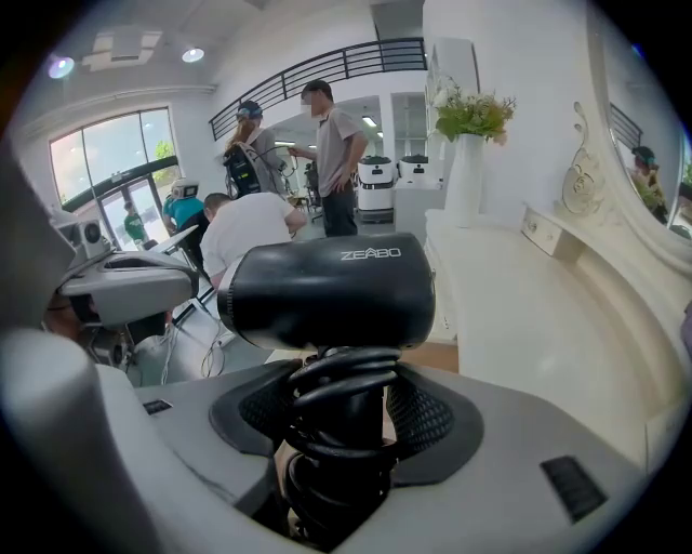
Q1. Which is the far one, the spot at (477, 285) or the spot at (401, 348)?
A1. the spot at (477, 285)

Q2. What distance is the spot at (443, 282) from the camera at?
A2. around 29.9cm

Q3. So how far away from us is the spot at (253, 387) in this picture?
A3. around 6.0cm

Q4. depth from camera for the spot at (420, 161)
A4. around 198.7cm

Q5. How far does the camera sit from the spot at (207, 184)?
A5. around 300.4cm

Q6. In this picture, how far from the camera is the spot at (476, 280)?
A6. around 21.3cm

